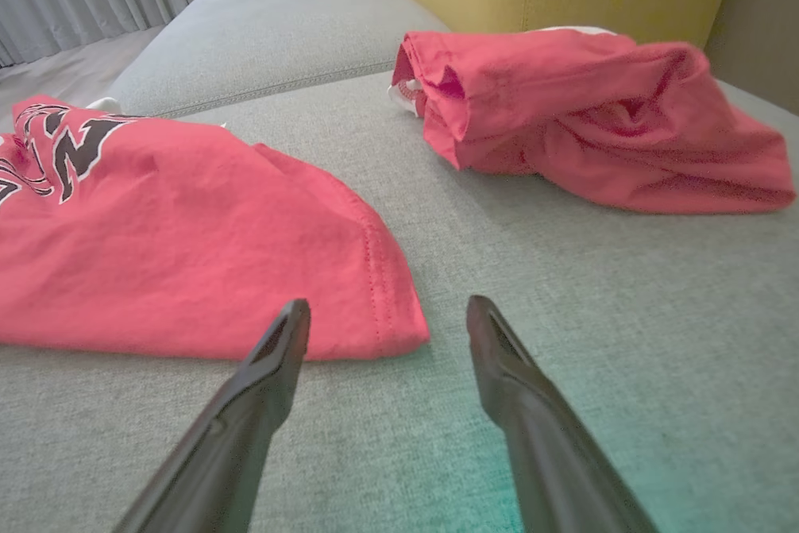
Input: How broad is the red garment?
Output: About 6.4 centimetres.
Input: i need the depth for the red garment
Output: About 15.0 centimetres.
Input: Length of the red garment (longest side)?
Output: About 20.2 centimetres.
